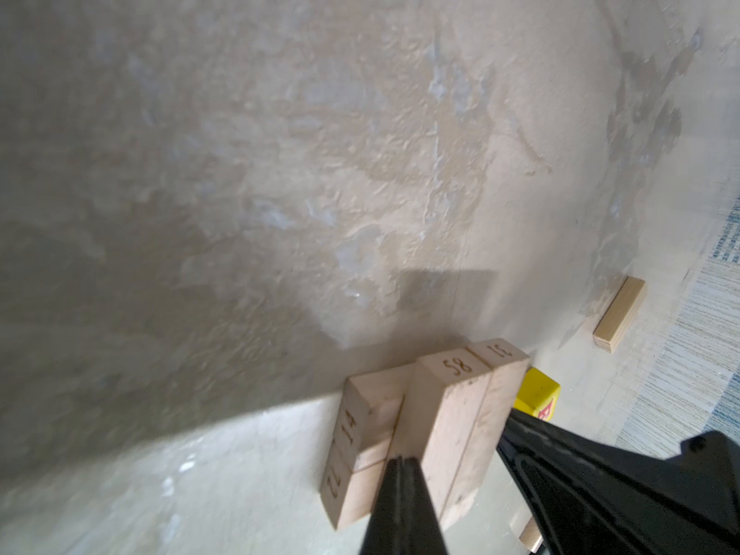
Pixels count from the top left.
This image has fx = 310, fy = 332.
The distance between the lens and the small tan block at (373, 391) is 10.1 centimetres.
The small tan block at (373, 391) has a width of 1.9 centimetres.
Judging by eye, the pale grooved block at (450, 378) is 9.5 centimetres from the camera.
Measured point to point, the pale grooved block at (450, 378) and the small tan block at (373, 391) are 2.6 centimetres apart.
